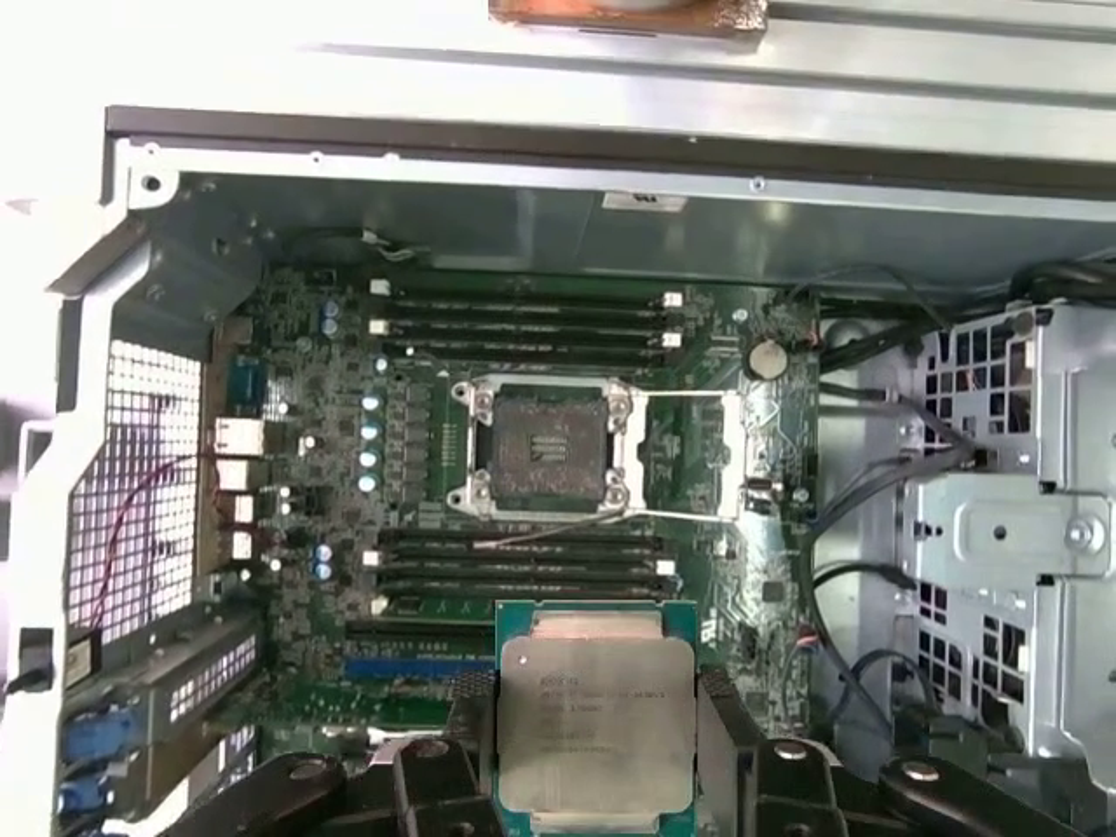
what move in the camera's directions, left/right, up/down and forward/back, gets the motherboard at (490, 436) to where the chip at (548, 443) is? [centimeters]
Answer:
3 right; 0 down; 0 forward
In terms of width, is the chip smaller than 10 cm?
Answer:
Yes.
